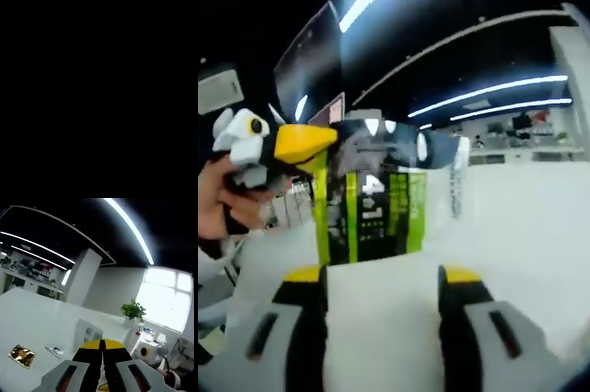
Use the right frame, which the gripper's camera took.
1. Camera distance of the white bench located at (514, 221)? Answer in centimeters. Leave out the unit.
22.4
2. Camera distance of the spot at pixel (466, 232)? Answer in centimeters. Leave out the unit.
23.9
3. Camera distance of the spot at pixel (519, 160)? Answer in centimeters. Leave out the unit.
174.5
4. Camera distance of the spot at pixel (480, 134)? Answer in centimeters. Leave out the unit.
448.2
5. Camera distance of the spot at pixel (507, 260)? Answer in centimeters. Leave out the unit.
15.0
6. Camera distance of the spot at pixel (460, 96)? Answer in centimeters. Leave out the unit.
408.8
